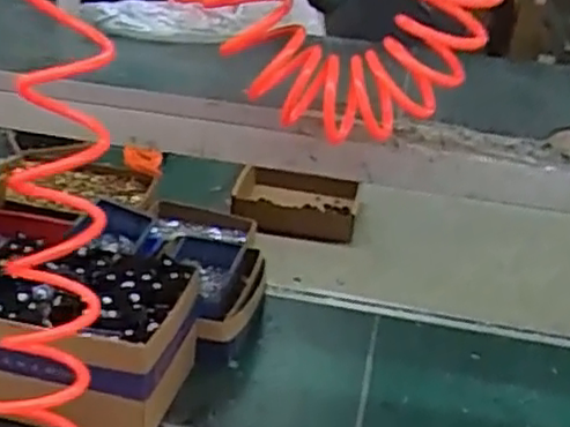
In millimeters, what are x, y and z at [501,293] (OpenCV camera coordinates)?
(324, 121, 1143)

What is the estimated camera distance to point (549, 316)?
1.12m

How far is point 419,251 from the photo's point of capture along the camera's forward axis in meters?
1.21

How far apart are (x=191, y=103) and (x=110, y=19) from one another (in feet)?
0.71

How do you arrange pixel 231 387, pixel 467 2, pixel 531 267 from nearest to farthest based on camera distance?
pixel 467 2 < pixel 231 387 < pixel 531 267

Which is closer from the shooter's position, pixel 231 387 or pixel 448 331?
pixel 231 387

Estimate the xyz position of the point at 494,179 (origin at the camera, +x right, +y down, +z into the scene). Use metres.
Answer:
(0.181, -0.030, 0.658)

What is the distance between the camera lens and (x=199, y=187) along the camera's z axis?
4.634ft

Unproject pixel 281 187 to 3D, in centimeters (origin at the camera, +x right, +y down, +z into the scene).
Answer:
(-0.6, -4.7, 136.6)

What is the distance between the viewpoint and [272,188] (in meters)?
1.37

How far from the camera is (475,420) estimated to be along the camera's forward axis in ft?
2.99

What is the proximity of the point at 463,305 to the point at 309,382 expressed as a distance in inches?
11.55

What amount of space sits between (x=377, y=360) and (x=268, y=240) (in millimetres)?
306

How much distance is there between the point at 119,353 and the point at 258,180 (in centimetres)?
58.9

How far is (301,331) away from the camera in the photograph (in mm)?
1056

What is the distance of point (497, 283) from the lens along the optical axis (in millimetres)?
1158

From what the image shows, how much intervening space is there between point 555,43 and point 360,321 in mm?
1669

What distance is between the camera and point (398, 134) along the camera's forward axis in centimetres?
67.2

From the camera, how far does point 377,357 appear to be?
102.2cm

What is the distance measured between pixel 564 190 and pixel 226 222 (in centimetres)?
65.1

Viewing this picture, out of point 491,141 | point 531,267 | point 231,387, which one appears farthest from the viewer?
point 531,267

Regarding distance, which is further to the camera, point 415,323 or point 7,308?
point 415,323
